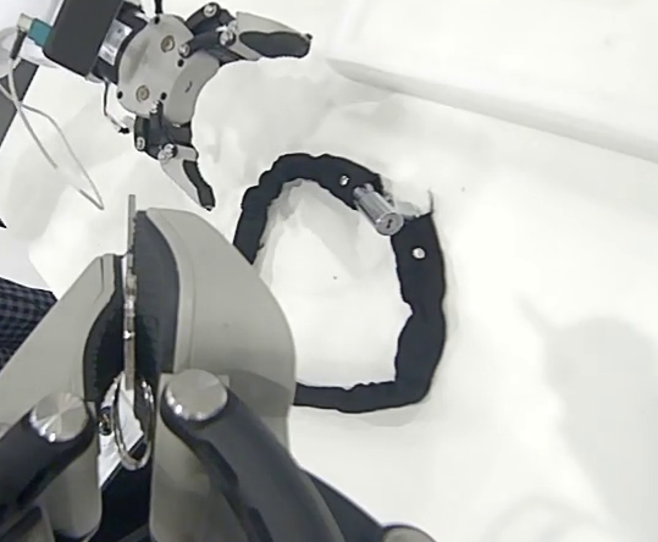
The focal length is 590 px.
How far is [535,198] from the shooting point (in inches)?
17.25

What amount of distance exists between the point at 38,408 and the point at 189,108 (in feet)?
1.22

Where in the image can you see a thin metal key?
(131,266)

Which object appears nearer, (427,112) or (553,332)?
(553,332)

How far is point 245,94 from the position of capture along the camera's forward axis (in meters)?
0.56

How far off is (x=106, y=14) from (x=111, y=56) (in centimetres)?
9.6

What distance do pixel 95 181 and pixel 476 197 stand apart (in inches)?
16.79

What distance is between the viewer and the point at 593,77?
40.0 centimetres

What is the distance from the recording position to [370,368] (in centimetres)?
47.2

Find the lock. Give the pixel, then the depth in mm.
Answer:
[424, 330], 442 mm

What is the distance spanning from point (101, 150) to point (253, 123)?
219 millimetres

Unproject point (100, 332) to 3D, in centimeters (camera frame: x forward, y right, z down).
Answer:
(9.9, -4.0, 1.1)

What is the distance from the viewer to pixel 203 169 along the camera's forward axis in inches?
22.70

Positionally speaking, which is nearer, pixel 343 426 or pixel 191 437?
pixel 191 437

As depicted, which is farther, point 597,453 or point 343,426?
point 343,426

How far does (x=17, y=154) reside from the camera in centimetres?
74.8

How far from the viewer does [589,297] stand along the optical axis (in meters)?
0.42

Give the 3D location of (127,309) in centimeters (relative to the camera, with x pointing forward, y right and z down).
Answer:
(11.0, -3.9, 0.8)

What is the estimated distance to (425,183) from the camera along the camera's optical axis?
0.47 metres
